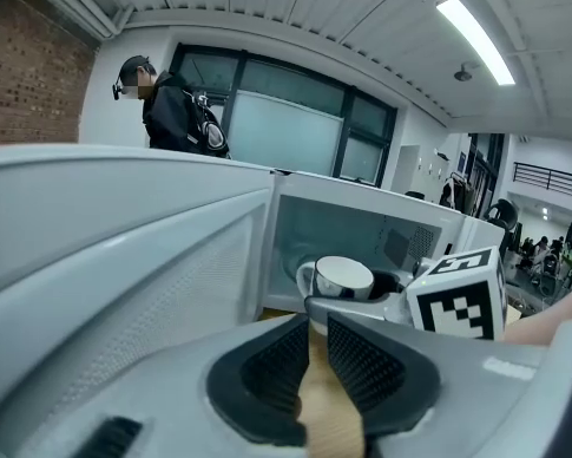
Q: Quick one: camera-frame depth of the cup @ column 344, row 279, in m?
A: 0.191 meters
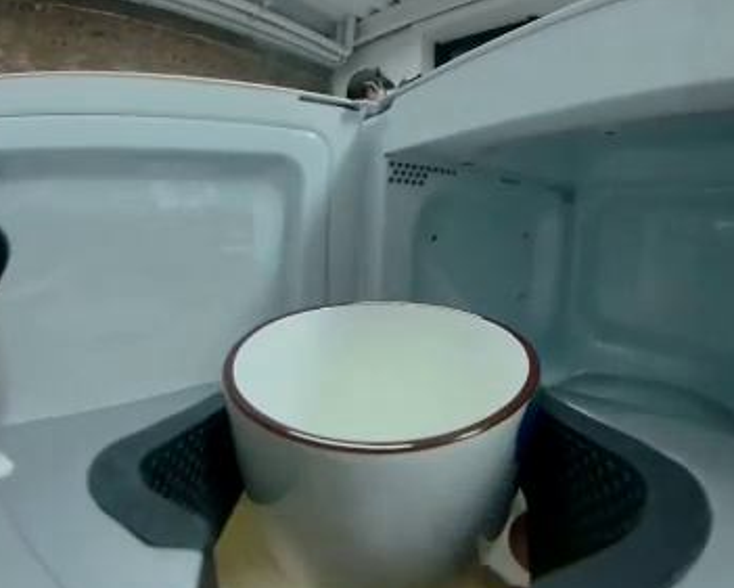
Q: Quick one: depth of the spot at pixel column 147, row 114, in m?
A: 0.125 meters
